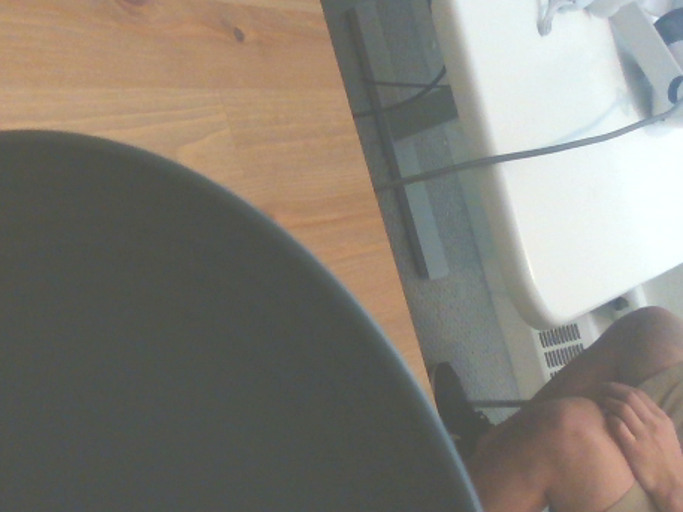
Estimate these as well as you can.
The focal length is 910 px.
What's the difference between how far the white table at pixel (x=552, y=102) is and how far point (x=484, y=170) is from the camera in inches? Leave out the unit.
4.6
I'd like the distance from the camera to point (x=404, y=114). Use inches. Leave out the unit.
91.5
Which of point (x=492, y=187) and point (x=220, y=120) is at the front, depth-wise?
point (x=220, y=120)
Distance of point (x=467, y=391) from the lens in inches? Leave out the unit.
87.9
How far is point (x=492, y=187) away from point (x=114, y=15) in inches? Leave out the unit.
13.3
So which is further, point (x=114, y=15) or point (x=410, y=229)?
point (x=410, y=229)
